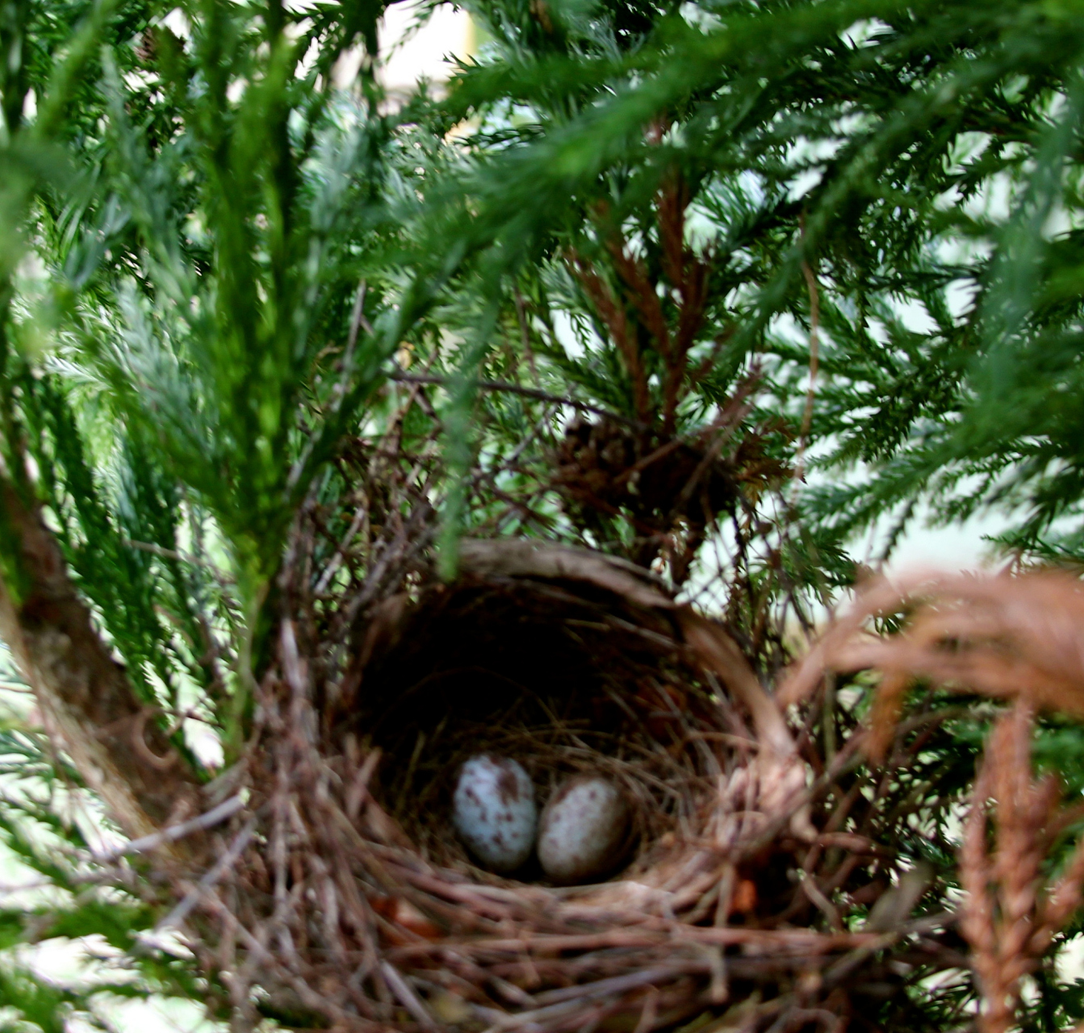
**Question:** Estimate depth: pixel [657, 515]. [cm] Tell me briefly.
**Answer:** Roughly 31.7 cm.

**Question:** From where this photo was taken, how far away is the pale blue egg near [495, 811], in cm? Tell me briefly.
**Answer:** That's 35.0 cm.

**Question:** how much deeper in the frame is pixel [505, 805] than pixel [246, 299]
[cm] Tell me briefly.
**Answer:** Just about 9.6 cm.

**Question:** I'd like the distance from the camera to pixel [244, 771]. [cm] Tell me briefly.
**Answer:** Around 27.5 cm.

